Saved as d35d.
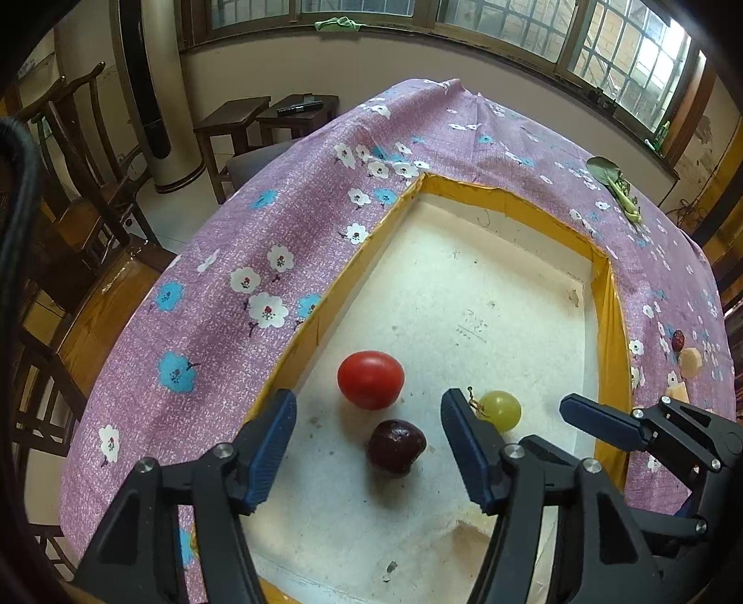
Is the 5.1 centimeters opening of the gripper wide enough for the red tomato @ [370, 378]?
yes
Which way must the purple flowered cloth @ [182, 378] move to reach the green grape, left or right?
right
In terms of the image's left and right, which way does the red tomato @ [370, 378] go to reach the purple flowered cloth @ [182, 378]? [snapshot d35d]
left
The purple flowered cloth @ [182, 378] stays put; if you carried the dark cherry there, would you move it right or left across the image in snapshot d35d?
left
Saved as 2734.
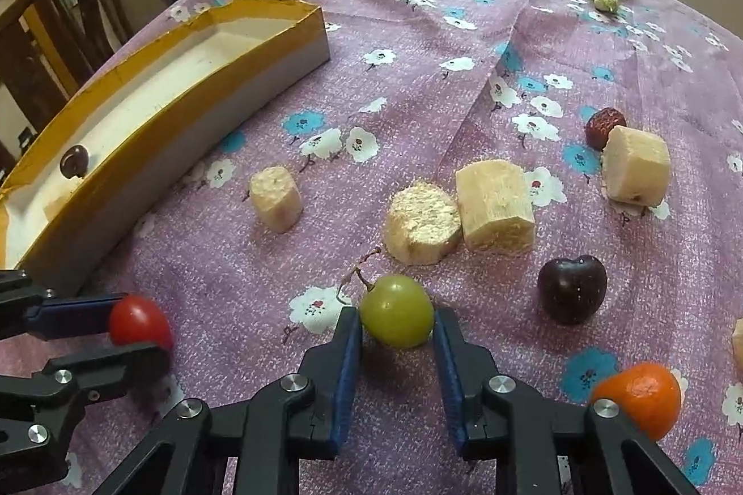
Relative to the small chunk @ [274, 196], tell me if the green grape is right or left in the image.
right
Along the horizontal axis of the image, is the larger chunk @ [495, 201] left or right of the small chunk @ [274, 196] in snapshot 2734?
right
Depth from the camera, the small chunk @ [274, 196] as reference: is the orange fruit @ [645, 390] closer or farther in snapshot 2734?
closer
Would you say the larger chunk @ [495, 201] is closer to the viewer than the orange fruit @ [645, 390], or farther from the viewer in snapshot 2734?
farther
